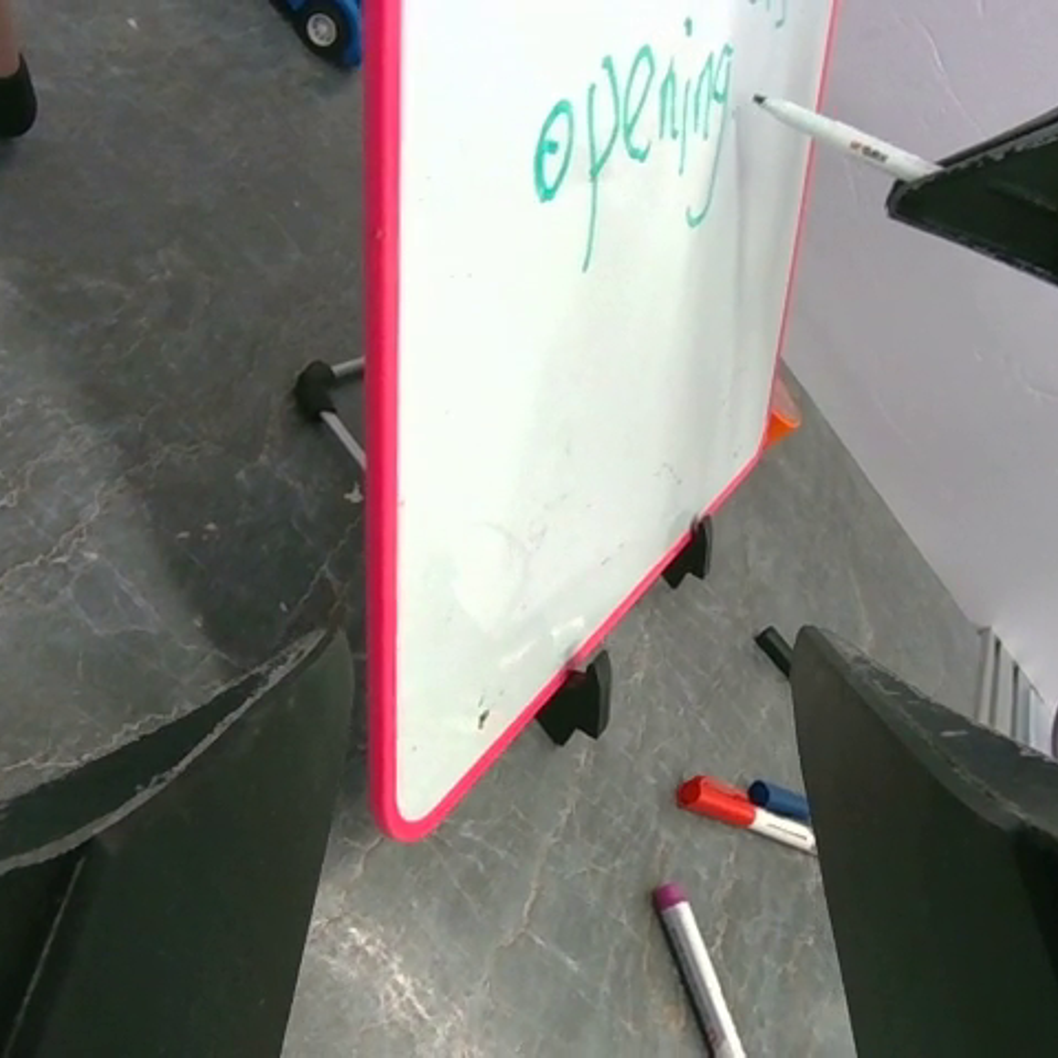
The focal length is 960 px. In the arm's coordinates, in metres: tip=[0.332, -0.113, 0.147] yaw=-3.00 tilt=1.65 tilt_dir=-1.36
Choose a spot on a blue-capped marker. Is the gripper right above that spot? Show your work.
Blue-capped marker: at (772, 794)
Where the gripper would land: (175, 935)
Gap right in the image ≈ 0.245 m
Gap up in the image ≈ 0.133 m
Image right, in the arm's axes = (cos(yaw), sin(yaw)) = (cos(-3.00), sin(-3.00)) = (-0.990, -0.141)
Image up, in the arm's axes = (-sin(yaw), cos(yaw)) = (0.141, -0.990)
Move = gap right · image right + gap up · image up = 0.245 · (-0.990, -0.141) + 0.133 · (0.141, -0.990) = (-0.224, -0.166) m
Target = tip + move = (0.332, -0.113) + (-0.224, -0.166) = (0.108, -0.279) m
Length of the move = √((-0.224)² + (-0.166)²) = 0.279 m
Lined up (within 0.02 m)? 0.279 ≥ 0.02, so no
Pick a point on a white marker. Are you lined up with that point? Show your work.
White marker: at (876, 153)
Where the gripper would land: (175, 935)
Gap right in the image ≈ 0.115 m
Gap up in the image ≈ 0.280 m
Image right, in the arm's axes = (cos(yaw), sin(yaw)) = (cos(-3.00), sin(-3.00)) = (-0.990, -0.141)
Image up, in the arm's axes = (-sin(yaw), cos(yaw)) = (0.141, -0.990)
Move = gap right · image right + gap up · image up = 0.115 · (-0.990, -0.141) + 0.280 · (0.141, -0.990) = (-0.074, -0.293) m
Target = tip + move = (0.332, -0.113) + (-0.074, -0.293) = (0.258, -0.406) m
Length of the move = √((-0.074)² + (-0.293)²) = 0.302 m
Lined up (within 0.02 m)? 0.302 ≥ 0.02, so no
